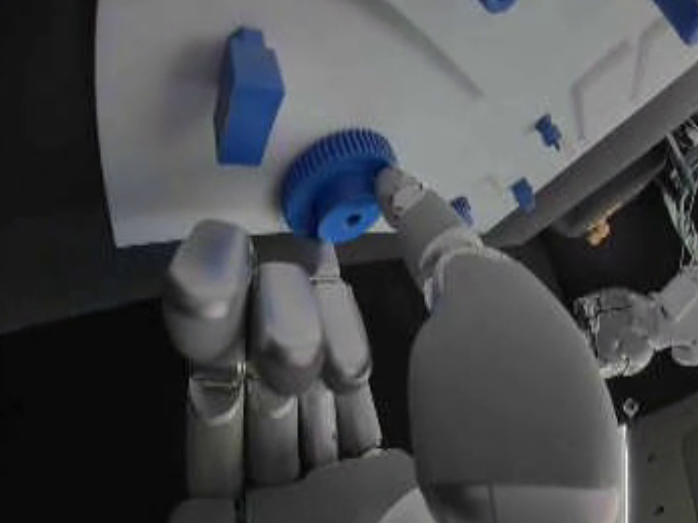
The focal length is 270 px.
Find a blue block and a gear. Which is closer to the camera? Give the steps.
Blue block: pixel (246, 97), depth ≈ 4.9 cm
Gear: pixel (332, 186), depth ≈ 12.0 cm
Depths: 4.9 < 12.0
Closer to the camera: blue block
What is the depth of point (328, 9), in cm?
5.8
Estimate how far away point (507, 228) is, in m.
0.429
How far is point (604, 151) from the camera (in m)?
0.306
